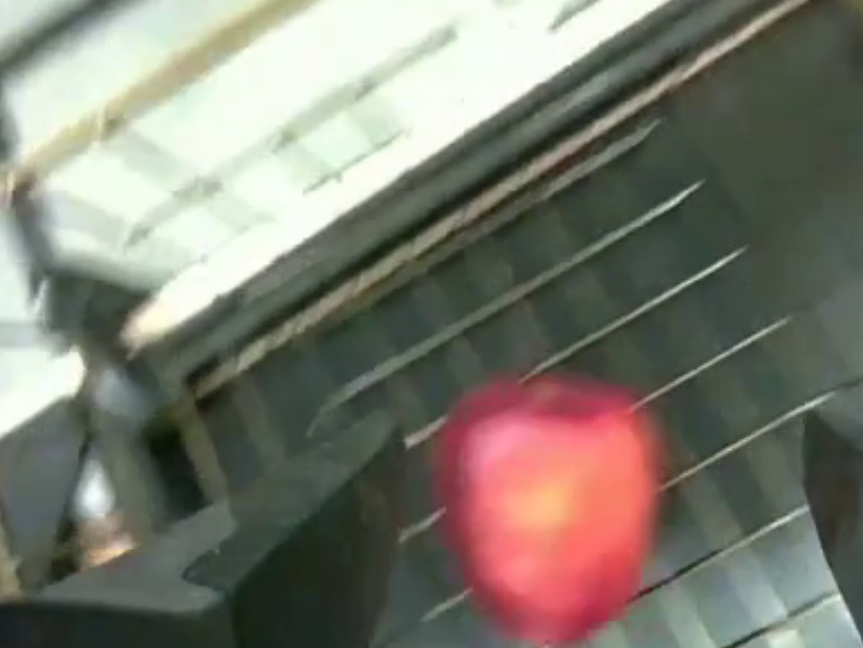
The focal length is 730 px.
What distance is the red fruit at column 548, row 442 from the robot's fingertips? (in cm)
About 8.7 cm.
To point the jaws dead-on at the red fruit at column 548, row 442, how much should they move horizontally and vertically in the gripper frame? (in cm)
0.9 cm left / 4.3 cm down.
